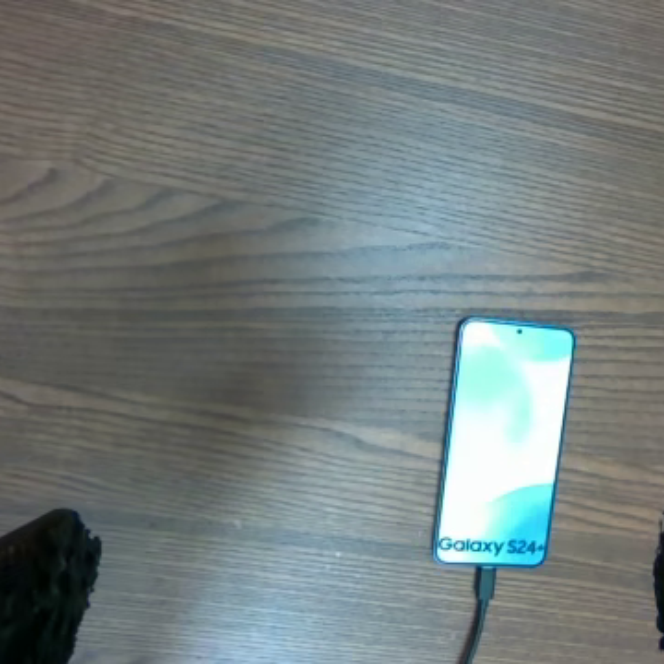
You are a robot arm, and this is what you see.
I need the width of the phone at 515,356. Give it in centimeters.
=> 7.3 cm.
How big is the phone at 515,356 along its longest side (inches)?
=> 6.2 in.
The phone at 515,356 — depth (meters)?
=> 0.373 m.
